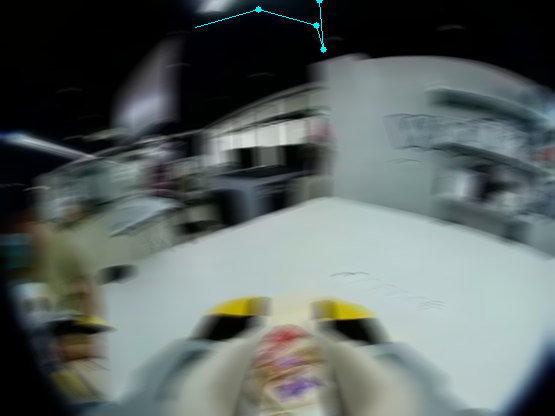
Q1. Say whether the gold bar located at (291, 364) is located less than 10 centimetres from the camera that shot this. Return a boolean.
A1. False

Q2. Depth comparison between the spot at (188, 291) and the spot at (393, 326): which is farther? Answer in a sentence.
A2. Comparing the spot at (188, 291) with the spot at (393, 326), the object at greater depth is the spot at (188, 291).

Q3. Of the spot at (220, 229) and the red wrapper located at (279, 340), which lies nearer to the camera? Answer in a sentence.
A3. When the spot at (220, 229) and the red wrapper located at (279, 340) are compared by distance to the camera, the closer is the red wrapper located at (279, 340).

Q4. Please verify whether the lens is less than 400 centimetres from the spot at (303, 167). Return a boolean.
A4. True

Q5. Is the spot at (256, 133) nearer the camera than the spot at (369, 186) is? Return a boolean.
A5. False

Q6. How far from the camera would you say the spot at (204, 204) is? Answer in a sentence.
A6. Seen from the camera, the spot at (204, 204) lies at a depth of 403.0 centimetres.

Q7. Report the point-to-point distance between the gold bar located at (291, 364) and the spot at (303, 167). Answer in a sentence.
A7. The 3D distance between the gold bar located at (291, 364) and the spot at (303, 167) comes to 287.6 centimetres.

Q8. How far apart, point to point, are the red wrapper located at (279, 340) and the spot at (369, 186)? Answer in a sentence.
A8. The distance of the red wrapper located at (279, 340) from the spot at (369, 186) is about 104.4 centimetres.

